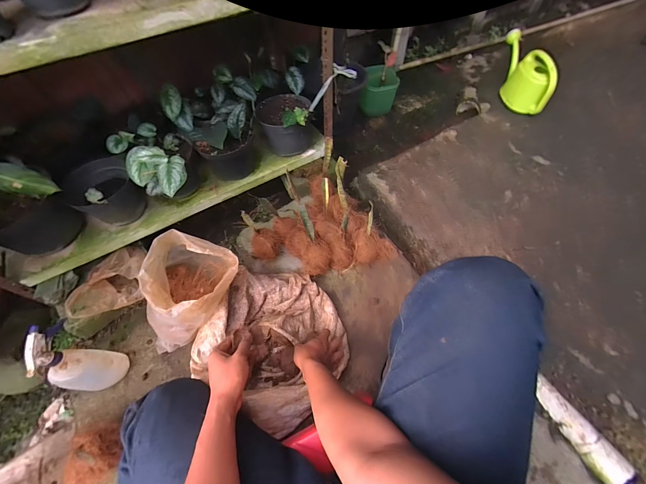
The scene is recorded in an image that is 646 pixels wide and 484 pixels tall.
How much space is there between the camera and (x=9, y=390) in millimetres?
781

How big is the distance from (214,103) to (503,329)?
0.93 meters

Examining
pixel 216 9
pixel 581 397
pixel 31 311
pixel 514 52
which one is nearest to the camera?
pixel 216 9

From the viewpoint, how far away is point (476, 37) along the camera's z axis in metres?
1.54

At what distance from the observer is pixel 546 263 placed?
878mm

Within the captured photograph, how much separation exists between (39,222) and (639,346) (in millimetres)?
1558

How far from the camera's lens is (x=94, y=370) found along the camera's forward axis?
2.158 ft

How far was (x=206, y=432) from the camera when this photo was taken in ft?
1.31

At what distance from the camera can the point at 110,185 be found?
80.9 cm

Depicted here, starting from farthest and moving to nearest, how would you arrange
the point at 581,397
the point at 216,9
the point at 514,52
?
the point at 514,52
the point at 581,397
the point at 216,9

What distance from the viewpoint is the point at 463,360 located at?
0.31 m

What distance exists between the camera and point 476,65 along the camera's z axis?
143.9 centimetres

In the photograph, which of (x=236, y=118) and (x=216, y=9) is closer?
(x=216, y=9)

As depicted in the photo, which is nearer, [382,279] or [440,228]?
[382,279]

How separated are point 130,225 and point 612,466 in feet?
4.53

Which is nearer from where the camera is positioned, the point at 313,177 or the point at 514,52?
the point at 313,177

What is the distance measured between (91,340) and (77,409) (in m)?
0.17

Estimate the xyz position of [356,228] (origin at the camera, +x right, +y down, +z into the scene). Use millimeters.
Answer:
(106, -43, 868)

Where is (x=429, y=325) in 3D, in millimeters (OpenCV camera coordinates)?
(132, 103, 336)

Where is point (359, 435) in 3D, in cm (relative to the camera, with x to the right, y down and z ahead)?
(4.6, 24.2, 34.0)

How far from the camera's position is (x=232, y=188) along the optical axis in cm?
87.4

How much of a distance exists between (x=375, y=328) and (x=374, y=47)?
144.9cm

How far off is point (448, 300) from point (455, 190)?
84.1 cm
